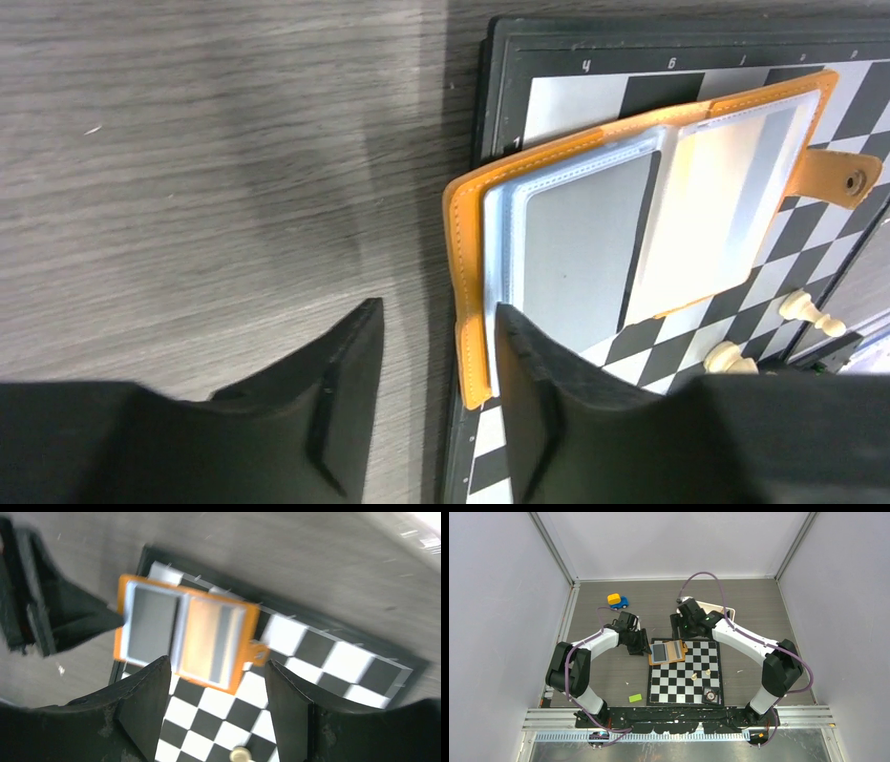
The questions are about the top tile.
Does the direction the gripper faces take it within 40 mm of the grey-blue card at pixel (582, 252)?
=> no
Along the viewing direction, how far away is the grey-blue card at pixel (582, 252), in millimetres? Number only.
=> 154
How far is the cream card at pixel (714, 217) from my fingertips, in millimetres? Number only.
=> 117
